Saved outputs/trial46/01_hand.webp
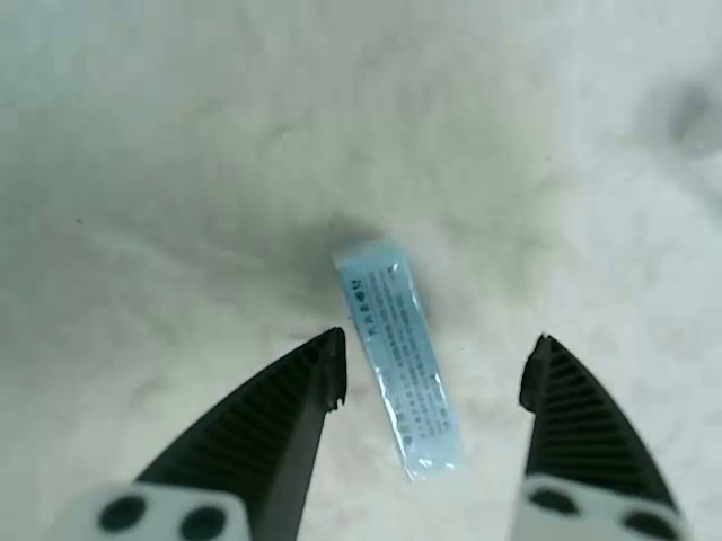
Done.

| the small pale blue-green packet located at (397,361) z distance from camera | 139 millimetres. |
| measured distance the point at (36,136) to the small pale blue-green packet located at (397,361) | 105 millimetres. |
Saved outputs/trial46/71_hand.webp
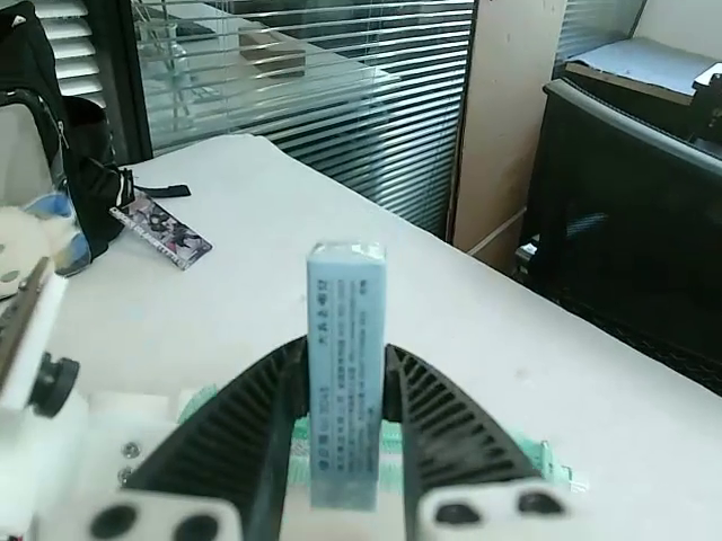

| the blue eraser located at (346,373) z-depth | 125 millimetres. |
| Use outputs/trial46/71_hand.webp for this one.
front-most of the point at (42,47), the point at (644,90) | The point at (42,47). |
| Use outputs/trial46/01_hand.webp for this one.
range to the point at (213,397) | 145 millimetres. |
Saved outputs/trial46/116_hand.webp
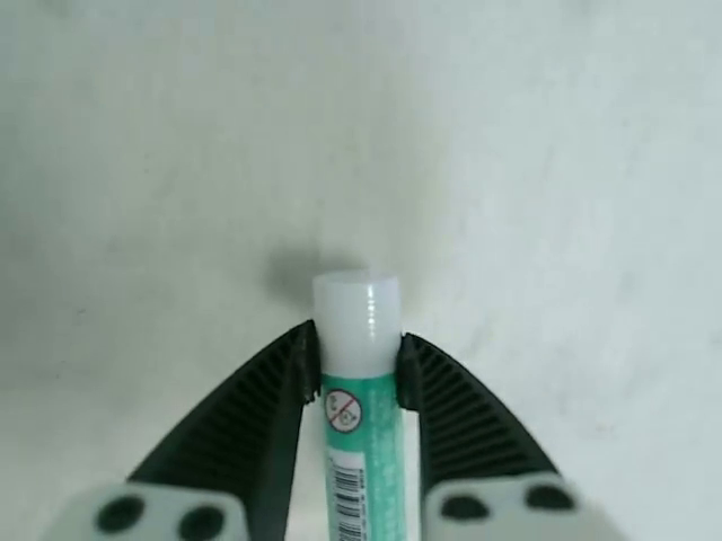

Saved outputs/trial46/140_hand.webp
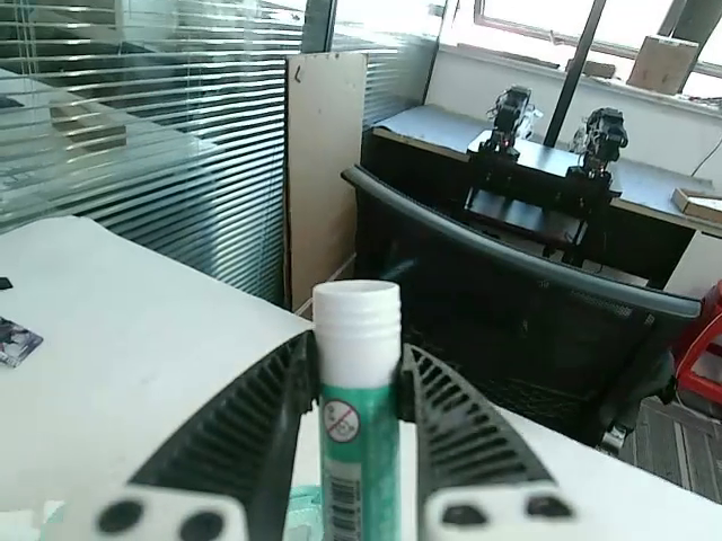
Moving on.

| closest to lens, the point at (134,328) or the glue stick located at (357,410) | The glue stick located at (357,410). |
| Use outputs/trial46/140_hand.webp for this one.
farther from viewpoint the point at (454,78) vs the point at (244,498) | The point at (454,78). |
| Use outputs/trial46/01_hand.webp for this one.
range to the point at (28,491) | 142 millimetres. |
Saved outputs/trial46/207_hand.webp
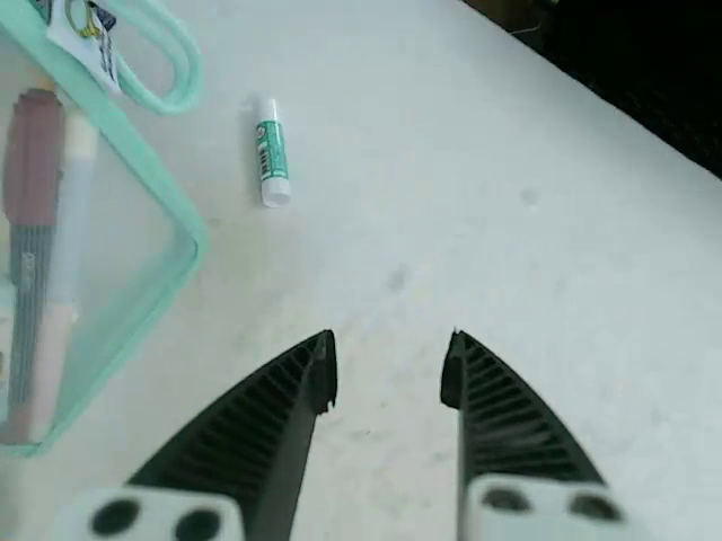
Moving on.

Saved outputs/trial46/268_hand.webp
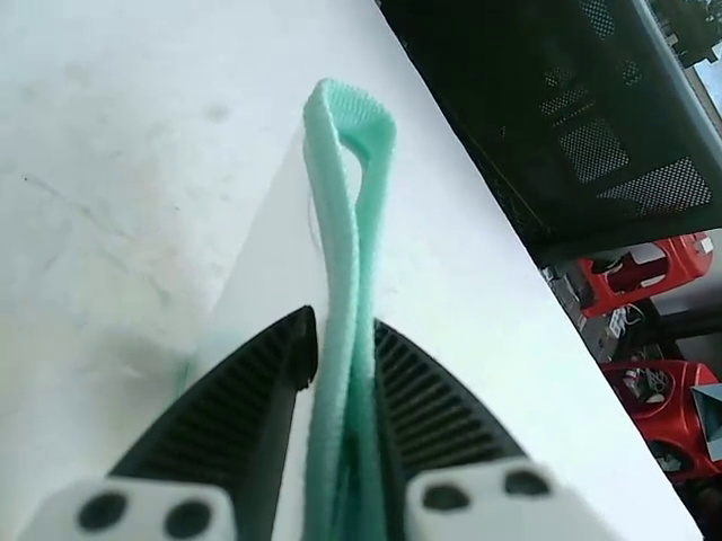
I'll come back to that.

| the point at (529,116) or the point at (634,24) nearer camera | The point at (634,24). |
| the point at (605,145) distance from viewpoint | 581 millimetres. |
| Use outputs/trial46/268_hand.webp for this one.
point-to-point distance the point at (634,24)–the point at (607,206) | 216 millimetres. |
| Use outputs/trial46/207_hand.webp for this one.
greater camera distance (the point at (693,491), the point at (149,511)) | The point at (693,491). |
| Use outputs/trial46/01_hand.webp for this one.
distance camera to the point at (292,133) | 130 millimetres. |
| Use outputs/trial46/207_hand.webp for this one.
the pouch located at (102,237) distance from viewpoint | 343 millimetres. |
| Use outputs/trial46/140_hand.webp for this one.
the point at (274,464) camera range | 94 millimetres. |
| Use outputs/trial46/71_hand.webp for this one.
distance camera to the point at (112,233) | 555 millimetres. |
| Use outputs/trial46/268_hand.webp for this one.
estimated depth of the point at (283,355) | 122 millimetres. |
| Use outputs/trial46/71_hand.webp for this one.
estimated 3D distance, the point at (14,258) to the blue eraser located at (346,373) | 454 millimetres. |
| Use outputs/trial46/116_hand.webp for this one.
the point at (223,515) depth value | 74 millimetres. |
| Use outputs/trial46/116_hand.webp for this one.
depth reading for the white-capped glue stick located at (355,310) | 123 millimetres. |
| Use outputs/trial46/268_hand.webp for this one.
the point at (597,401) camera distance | 496 millimetres. |
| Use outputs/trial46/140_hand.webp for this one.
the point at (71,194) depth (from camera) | 870 millimetres. |
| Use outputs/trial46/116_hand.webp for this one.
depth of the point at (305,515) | 163 millimetres. |
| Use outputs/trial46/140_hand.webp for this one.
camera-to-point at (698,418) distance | 1797 millimetres. |
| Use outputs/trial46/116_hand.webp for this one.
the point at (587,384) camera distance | 151 millimetres. |
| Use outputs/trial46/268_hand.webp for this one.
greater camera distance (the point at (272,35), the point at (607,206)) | The point at (607,206). |
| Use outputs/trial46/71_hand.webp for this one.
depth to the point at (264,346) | 469 millimetres. |
